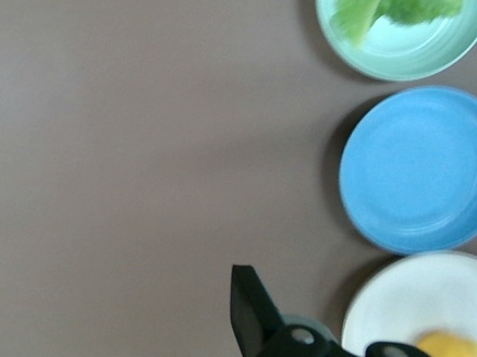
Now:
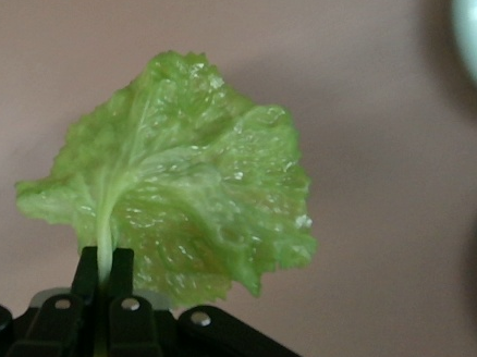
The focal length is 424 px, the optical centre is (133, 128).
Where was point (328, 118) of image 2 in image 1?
[250, 48]
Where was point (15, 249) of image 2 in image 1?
[30, 114]
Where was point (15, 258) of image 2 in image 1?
[30, 120]
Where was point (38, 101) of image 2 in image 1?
[55, 14]
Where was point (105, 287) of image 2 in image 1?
on the gripper
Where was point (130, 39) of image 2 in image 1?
out of view
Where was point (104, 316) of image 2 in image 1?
on the gripper
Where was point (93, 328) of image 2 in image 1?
on the gripper
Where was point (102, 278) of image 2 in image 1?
on the gripper
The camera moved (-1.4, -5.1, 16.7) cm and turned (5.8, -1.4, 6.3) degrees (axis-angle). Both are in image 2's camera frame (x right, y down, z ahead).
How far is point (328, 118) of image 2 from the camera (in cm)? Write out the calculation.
In image 1: (250, 48)
Lens distortion: small
With the camera's turn undone = (250, 48) rotated by (-5.8, 1.4, -6.3) degrees = (252, 79)
Parallax in x = 252 - 328 = -76 px
Pixels from centre = 252 - 133 = 119 px
Depth = (focal length × move right - pixels from centre × move ahead) / parallax = (424 × (-1.4) - 119 × 16.7) / (-76) = (-593.6 - 1987.3) / (-76) = -2580.9 / (-76) = 34.0 cm
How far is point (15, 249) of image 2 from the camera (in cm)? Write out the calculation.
In image 1: (30, 114)
Lens distortion: small
With the camera's turn undone = (30, 114) rotated by (-5.8, 1.4, -6.3) degrees = (42, 168)
Parallax in y = 168 - 249 = -81 px
Pixels from centre = 168 - 128 = 40 px
Depth = (focal length × move down - pixels from centre × move ahead) / parallax = (424 × (-5.1) - 40 × 16.7) / (-81) = (-2162.4 - 668) / (-81) = -2830.4 / (-81) = 34.9 cm
